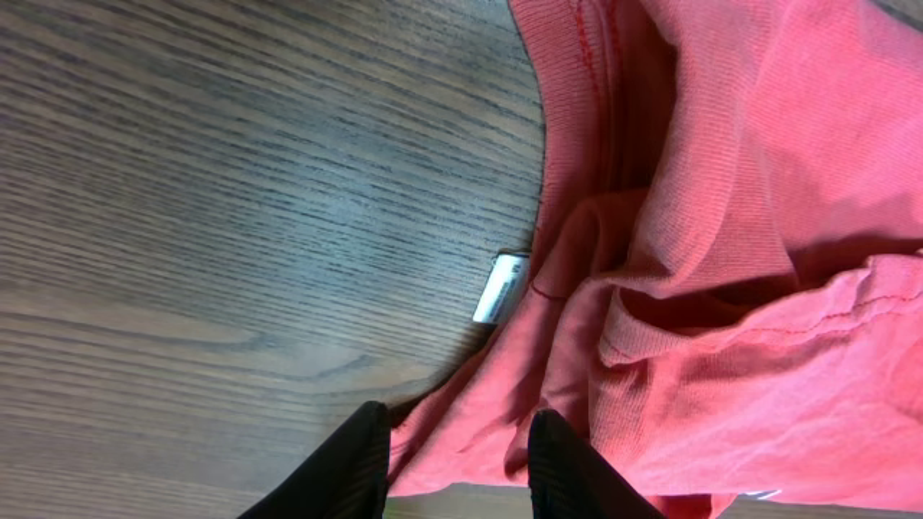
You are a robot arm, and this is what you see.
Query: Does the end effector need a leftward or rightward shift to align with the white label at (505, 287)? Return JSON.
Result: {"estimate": "right"}
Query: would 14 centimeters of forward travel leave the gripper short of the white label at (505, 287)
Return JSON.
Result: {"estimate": false}
